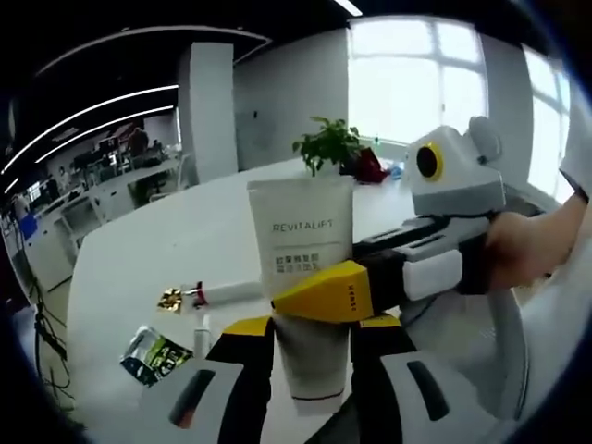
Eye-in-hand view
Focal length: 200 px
Say which is more distant from the camera: the point at (252,113) or the point at (210,165).
point at (252,113)

Please report the distance between the lens and the point at (197,148). (Unit: centimeters)
243

How far back from the lens is the point at (300,377)? (Unit: centimeters)
11

Need the closer of the point at (209,136) and the point at (408,261) to the camera.
point at (408,261)

